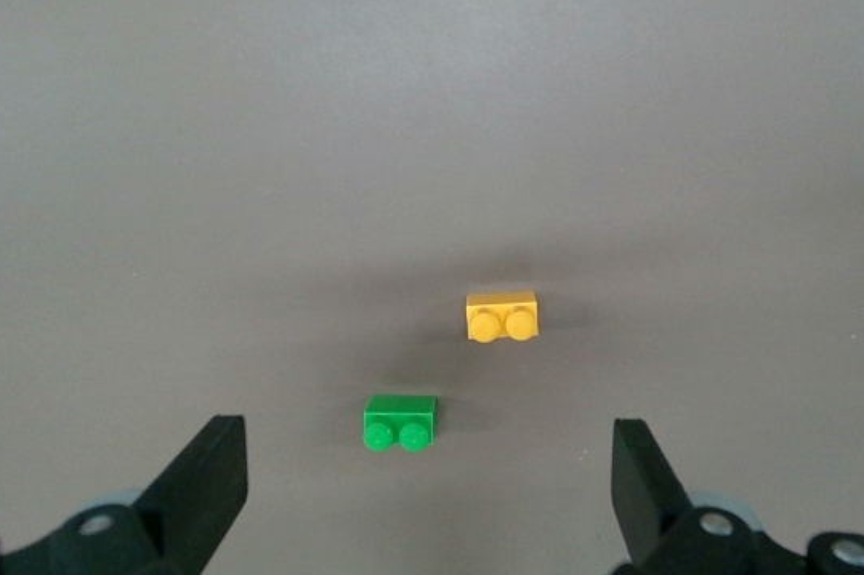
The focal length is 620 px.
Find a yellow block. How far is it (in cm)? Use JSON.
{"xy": [504, 314], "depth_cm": 55.7}
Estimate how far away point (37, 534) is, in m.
0.622
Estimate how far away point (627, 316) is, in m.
0.585
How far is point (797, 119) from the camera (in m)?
0.557
